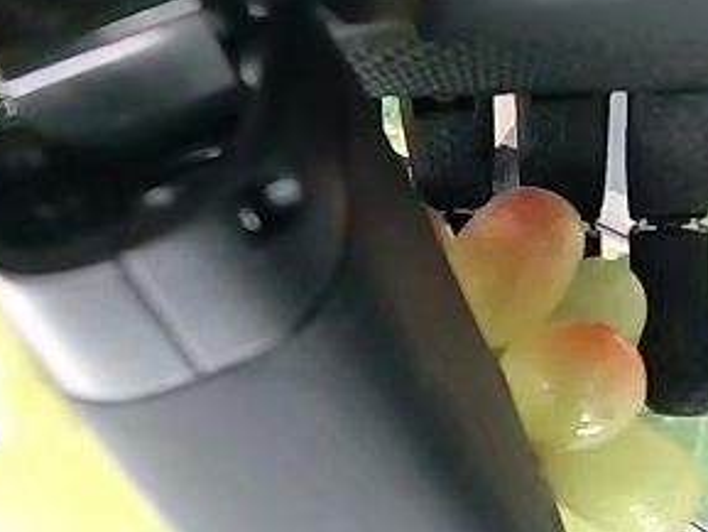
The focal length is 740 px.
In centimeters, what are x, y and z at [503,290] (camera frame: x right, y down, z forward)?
(2.4, 0.4, 11.7)

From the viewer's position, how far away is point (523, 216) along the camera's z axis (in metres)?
0.122

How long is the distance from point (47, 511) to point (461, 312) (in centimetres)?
6.8

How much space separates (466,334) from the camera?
0.214ft

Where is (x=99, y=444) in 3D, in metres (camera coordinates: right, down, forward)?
(-0.019, 0.013, 0.057)

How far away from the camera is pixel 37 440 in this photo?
4.11 inches

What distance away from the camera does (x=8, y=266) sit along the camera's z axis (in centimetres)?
4.9

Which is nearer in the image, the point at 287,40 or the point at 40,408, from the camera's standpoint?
the point at 287,40

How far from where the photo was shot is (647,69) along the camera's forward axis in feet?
0.249

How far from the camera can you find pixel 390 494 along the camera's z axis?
5.9 centimetres

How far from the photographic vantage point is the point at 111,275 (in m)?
0.048

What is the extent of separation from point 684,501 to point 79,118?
0.098 meters

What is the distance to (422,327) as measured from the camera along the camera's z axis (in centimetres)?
5.8

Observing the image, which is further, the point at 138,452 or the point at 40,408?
the point at 40,408

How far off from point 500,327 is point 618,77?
0.047 m

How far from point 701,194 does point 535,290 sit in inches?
1.76

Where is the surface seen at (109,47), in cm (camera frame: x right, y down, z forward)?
(-1.5, -1.3, 5.0)

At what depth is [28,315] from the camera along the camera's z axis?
5.0 centimetres

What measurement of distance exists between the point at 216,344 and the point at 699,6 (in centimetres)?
4.3

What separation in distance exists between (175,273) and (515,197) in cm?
8.8

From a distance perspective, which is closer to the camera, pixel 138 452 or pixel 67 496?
pixel 138 452
